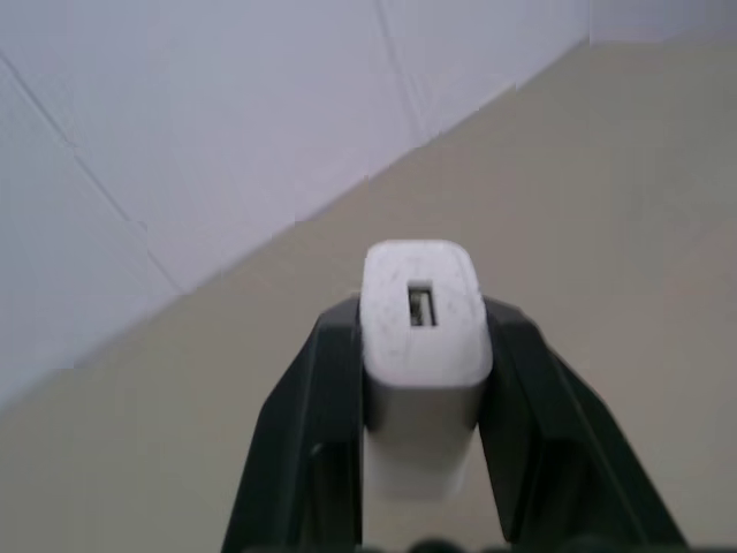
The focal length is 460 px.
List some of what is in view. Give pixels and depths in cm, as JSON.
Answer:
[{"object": "white charger", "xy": [424, 335], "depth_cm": 7.8}]

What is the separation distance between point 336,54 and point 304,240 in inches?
9.62

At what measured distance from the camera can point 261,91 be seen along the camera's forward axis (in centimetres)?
55.3

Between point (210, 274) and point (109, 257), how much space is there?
0.116 m

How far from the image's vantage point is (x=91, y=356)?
540 millimetres

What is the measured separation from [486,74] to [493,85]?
25 millimetres

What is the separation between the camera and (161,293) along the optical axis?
56.0cm

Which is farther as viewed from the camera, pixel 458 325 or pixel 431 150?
pixel 431 150

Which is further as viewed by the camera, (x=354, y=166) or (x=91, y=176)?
(x=354, y=166)

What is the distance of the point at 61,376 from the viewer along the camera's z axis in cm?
52.9

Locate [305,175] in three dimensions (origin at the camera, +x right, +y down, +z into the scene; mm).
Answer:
(-86, -138, 617)

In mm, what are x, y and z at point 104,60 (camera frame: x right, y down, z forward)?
(-271, -222, 460)

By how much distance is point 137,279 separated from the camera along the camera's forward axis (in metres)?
0.540

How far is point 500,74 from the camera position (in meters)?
0.742

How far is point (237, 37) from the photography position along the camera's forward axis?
520 mm

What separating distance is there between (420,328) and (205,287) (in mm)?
555

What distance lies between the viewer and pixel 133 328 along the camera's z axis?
0.555 meters
